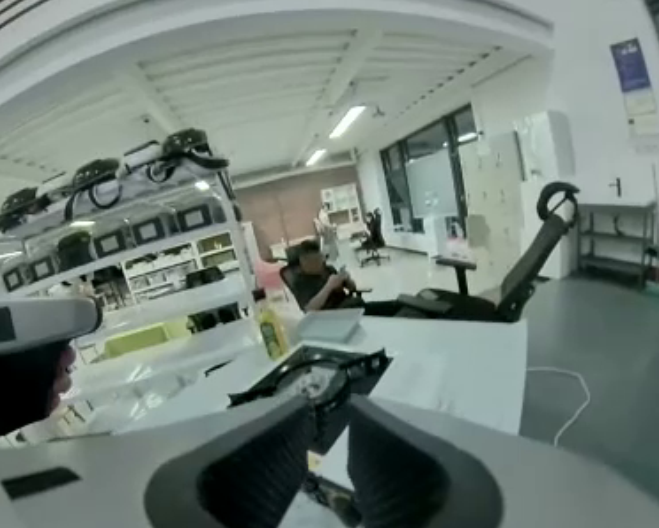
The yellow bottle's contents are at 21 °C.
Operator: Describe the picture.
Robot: A gripper's two dark fingers point over a white table with a dark object and a yellow bottle on it, while a person leans back in a chair in a bright room behind.
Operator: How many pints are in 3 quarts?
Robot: 6 pints
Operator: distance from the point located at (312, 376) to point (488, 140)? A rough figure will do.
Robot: approx 3.4 metres
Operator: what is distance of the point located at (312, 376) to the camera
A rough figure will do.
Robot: 0.4 metres from the camera.
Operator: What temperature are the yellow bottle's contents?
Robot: 21 °C
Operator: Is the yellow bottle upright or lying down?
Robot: The yellow bottle is standing upright.
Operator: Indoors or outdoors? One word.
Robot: Indoors
